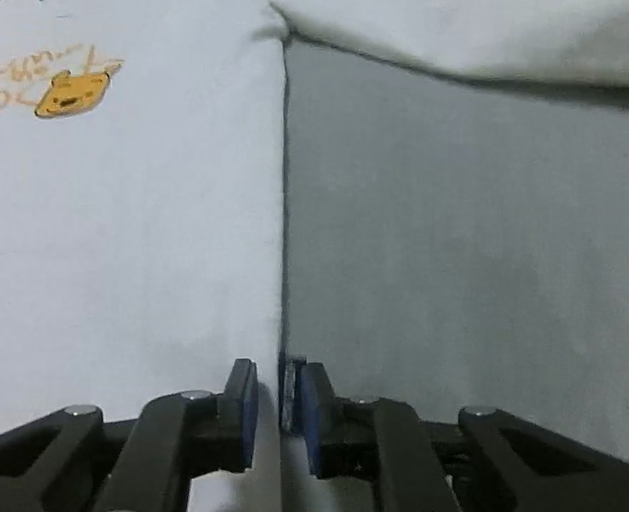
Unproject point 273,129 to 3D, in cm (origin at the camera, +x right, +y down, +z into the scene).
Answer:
(-2.0, -6.1, 25.2)

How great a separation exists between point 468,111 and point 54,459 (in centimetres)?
25.3

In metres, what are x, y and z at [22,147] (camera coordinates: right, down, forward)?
(-0.162, -0.060, 0.258)

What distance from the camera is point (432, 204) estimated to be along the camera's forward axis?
0.221 meters

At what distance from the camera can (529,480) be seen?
66 millimetres

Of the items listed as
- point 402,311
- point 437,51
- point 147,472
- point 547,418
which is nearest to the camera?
point 147,472

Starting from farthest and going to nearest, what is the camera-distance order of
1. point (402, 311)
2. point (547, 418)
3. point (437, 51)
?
point (437, 51), point (402, 311), point (547, 418)

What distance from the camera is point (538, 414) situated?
6.23 inches

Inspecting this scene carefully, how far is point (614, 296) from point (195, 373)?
0.526 feet

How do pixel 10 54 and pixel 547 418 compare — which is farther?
pixel 10 54

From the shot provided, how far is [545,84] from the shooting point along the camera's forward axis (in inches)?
10.97

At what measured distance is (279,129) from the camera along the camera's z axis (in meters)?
0.252

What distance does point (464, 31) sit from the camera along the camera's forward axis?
0.935 ft

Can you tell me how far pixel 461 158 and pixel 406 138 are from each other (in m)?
0.029

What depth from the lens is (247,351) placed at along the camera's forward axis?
17.5 cm

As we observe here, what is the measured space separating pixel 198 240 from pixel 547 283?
0.139 meters

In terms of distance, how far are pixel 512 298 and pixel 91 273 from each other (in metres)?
0.165

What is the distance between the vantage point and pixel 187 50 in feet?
1.010

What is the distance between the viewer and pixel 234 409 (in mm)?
103

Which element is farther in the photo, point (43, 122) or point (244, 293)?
point (43, 122)

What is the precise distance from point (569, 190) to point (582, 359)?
0.089m

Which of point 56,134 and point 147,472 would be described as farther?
point 56,134

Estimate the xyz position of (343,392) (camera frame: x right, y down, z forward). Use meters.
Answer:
(0.010, 0.044, 0.168)
